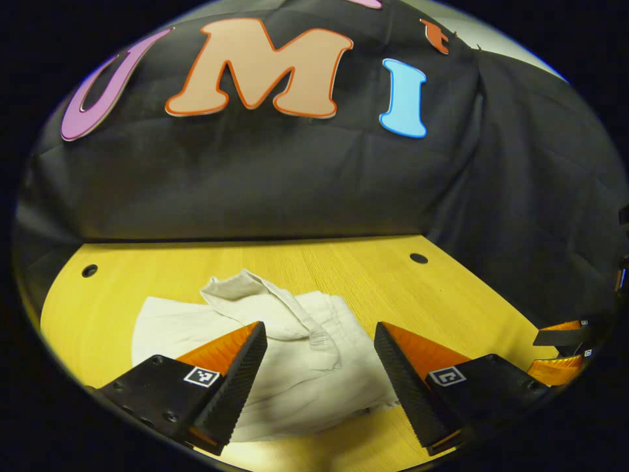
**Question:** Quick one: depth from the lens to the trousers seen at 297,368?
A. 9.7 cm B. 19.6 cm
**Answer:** B

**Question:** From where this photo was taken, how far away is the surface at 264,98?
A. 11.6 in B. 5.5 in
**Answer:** A

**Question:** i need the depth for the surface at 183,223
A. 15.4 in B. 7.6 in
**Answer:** A

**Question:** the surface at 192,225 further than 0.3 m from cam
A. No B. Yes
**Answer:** B

